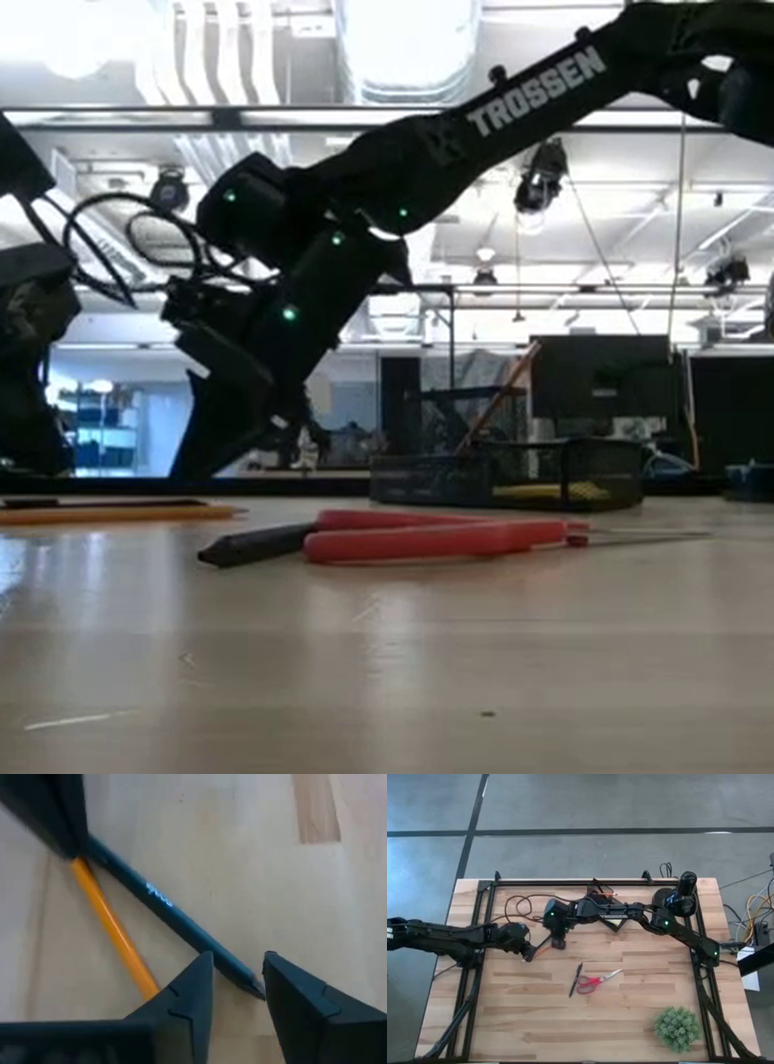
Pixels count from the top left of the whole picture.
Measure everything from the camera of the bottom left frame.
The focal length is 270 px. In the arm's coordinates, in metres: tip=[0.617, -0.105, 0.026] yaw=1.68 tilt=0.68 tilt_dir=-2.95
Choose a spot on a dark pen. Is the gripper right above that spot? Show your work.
Dark pen: pixel (164, 907)
Going straight down, the gripper lands at: (243, 968)
Offset right in the picture ≈ -0.041 m
Offset up in the picture ≈ 0.032 m
Picture right, in the arm's axes = (cos(yaw), sin(yaw)) = (cos(1.68), sin(1.68)) = (-0.109, 0.994)
Picture up, in the arm's axes = (-sin(yaw), cos(yaw)) = (-0.994, -0.109)
Move = offset right · picture right + offset up · picture up = -0.041 · (-0.109, 0.994) + 0.032 · (-0.994, -0.109) = (-0.027, -0.044) m
Target = tip + move = (0.617, -0.105) + (-0.027, -0.044) = (0.590, -0.149) m
Distance to move = √((-0.027)² + (-0.044)²) = 0.052 m
Lined up (within 0.02 m)? 0.052 ≥ 0.02, so no
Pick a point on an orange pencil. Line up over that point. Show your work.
Orange pencil: pixel (112, 931)
Going straight down, the gripper lands at: (243, 968)
Offset right in the picture ≈ -0.067 m
Offset up in the picture ≈ 0.019 m
Picture right, in the arm's axes = (cos(yaw), sin(yaw)) = (cos(1.68), sin(1.68)) = (-0.109, 0.994)
Picture up, in the arm's axes = (-sin(yaw), cos(yaw)) = (-0.994, -0.109)
Move = offset right · picture right + offset up · picture up = -0.067 · (-0.109, 0.994) + 0.019 · (-0.994, -0.109) = (-0.012, -0.069) m
Target = tip + move = (0.617, -0.105) + (-0.012, -0.069) = (0.605, -0.174) m
Distance to move = √((-0.012)² + (-0.069)²) = 0.070 m
Lined up already (within 0.02 m)? 0.070 ≥ 0.02, so no
